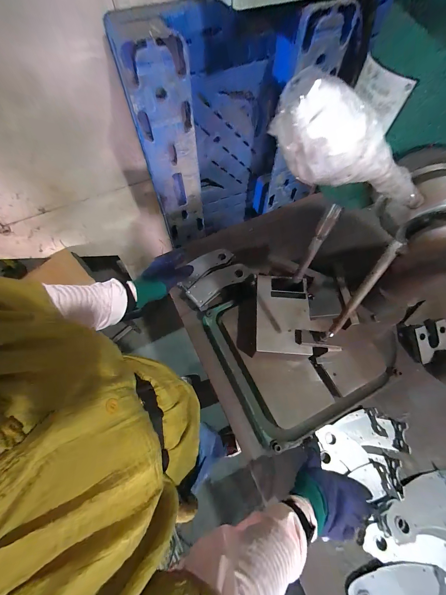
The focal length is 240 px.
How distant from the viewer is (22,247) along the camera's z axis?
0.862 meters

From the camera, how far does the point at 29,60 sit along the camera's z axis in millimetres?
591

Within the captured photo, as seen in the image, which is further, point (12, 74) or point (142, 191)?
point (142, 191)

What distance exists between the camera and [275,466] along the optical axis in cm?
51.0

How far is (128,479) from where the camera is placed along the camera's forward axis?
7.90 inches

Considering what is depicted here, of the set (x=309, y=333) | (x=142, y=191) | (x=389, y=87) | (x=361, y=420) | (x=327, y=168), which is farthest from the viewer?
(x=142, y=191)

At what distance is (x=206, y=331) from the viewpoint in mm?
638

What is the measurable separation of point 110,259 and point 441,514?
1.317 metres

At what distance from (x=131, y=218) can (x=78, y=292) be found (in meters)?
0.655

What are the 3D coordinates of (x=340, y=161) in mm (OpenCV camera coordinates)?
(57, -65, 114)

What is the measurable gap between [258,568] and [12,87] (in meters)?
1.124

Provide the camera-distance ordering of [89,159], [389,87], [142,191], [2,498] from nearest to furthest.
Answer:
[2,498], [389,87], [89,159], [142,191]

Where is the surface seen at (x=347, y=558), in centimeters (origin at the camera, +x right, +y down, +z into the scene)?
(24.3, 50.7, 46.1)

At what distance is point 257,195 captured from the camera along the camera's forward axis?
105.7 centimetres

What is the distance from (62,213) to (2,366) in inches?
32.74

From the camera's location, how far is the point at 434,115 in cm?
20.5

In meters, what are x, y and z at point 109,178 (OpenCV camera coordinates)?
(-0.398, -0.417, 0.830)

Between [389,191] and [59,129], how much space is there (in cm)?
93.3

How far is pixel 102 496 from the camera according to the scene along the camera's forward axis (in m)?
0.179

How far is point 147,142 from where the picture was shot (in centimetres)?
63.1

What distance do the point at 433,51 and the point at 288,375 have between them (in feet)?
1.729

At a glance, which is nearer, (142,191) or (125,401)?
(125,401)

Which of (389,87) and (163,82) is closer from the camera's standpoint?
(389,87)
